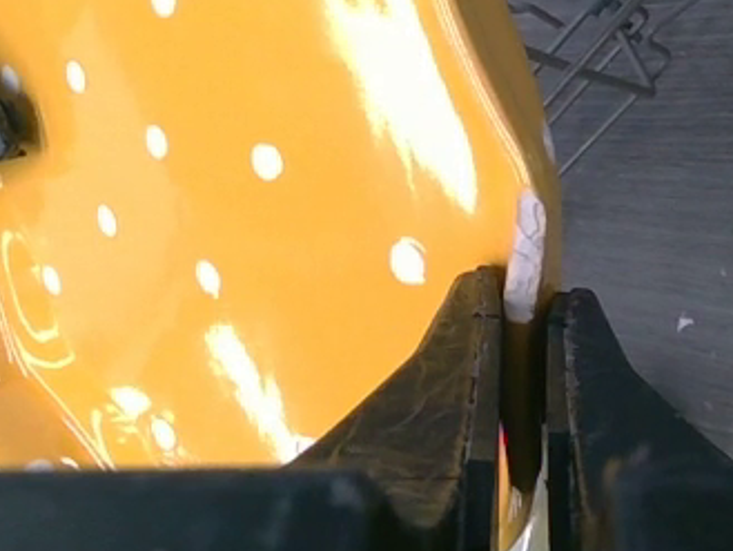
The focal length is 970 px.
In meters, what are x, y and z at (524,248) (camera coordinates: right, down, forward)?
(0.021, -0.004, 0.127)

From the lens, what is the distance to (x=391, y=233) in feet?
0.536

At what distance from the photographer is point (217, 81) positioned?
0.182m

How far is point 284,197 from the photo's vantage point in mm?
179

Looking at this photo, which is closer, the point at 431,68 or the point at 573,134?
the point at 431,68

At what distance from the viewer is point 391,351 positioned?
0.562 feet

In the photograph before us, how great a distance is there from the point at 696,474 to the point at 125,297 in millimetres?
200

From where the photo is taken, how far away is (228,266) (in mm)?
196

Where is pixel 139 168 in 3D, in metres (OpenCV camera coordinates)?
(-0.045, -0.022, 0.206)

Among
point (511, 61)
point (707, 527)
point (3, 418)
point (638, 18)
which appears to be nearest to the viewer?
point (707, 527)

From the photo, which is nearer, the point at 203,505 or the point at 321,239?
the point at 203,505

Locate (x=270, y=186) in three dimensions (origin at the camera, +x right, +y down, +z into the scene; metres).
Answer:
(-0.017, -0.016, 0.180)

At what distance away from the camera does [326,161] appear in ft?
0.553

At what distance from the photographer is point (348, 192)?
0.548 feet

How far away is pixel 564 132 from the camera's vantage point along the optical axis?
47.2 cm

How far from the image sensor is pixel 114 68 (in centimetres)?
20.2

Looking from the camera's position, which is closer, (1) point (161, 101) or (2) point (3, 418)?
(1) point (161, 101)

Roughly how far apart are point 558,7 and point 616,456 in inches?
17.28

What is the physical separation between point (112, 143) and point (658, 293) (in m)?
0.279

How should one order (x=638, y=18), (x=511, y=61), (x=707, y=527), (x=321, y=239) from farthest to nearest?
(x=638, y=18), (x=321, y=239), (x=511, y=61), (x=707, y=527)

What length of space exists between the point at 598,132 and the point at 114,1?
0.300m

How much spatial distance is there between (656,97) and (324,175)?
0.299 m

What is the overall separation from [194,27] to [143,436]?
9.7cm
